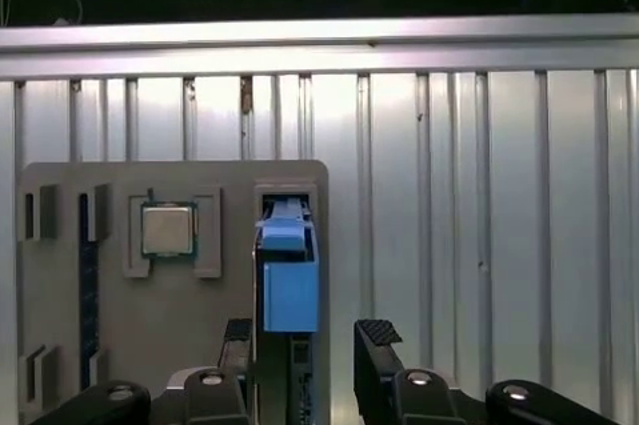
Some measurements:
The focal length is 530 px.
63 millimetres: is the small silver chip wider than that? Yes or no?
no
